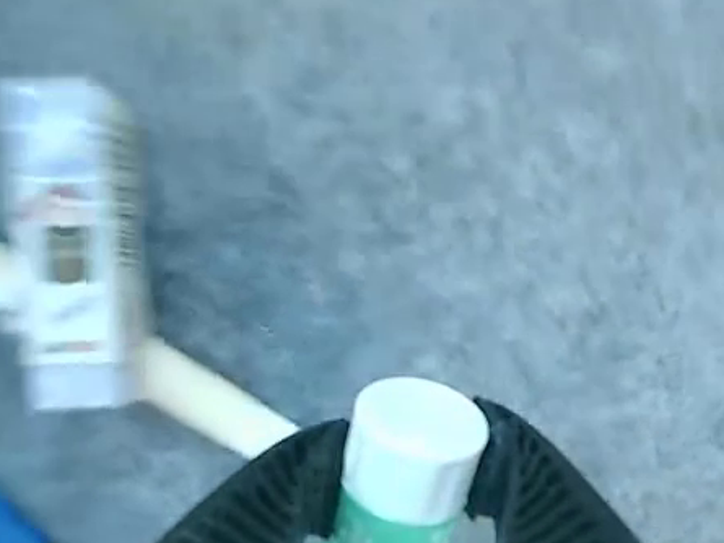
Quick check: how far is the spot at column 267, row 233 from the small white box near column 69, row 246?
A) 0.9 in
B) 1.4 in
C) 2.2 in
B) 1.4 in
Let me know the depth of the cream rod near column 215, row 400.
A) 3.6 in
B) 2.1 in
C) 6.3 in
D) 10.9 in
C) 6.3 in
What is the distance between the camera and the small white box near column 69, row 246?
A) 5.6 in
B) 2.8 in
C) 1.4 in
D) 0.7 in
A) 5.6 in
